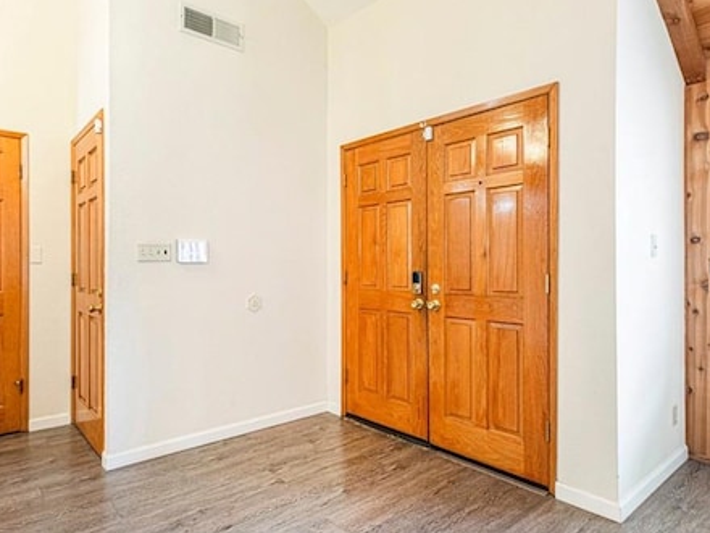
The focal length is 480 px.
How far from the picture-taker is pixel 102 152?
279 centimetres

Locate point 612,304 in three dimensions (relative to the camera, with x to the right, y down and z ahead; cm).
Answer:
(120, 18, 234)

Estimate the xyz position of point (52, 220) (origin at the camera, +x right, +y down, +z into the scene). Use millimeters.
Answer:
(-2249, -343, 3409)

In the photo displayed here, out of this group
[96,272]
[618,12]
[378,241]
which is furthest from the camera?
[378,241]

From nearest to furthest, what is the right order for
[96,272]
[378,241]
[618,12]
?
[618,12] → [96,272] → [378,241]

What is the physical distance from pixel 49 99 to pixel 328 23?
2.19 m

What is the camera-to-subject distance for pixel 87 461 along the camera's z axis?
9.34ft

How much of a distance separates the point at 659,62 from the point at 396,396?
8.24ft

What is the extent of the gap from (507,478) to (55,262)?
3355mm

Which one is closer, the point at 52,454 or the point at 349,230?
the point at 52,454

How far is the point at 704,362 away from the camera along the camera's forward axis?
10.0ft

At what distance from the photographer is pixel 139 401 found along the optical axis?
2.86 m

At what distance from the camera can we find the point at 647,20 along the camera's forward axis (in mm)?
2580

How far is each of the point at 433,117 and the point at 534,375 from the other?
1649 mm

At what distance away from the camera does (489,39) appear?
9.12ft

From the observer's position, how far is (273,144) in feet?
11.5

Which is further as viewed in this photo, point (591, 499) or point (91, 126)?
point (91, 126)

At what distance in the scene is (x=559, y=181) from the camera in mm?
2498

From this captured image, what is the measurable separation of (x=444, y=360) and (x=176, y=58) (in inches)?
101

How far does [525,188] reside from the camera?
8.66ft

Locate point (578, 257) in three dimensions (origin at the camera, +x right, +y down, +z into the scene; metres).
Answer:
(1.09, -0.05, 2.44)

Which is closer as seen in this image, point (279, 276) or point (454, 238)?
point (454, 238)

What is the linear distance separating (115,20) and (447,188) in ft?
7.34
